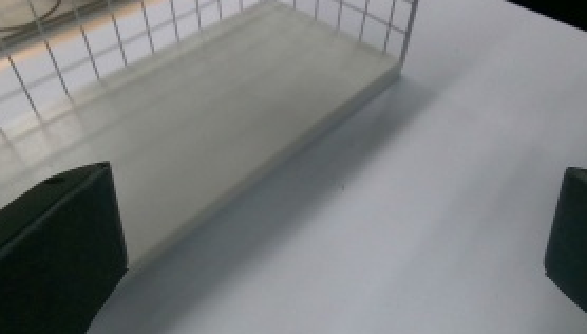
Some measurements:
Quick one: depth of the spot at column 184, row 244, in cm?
I'd estimate 27.0 cm.
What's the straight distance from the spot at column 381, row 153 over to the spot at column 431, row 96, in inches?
Best guess: 3.4 in.
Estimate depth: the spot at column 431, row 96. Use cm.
Close to 37.8 cm.
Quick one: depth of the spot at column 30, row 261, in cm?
6.5 cm, roughly.
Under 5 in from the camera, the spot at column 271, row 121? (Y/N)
N.
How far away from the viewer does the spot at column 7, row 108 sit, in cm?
Roughly 33.5 cm from the viewpoint.
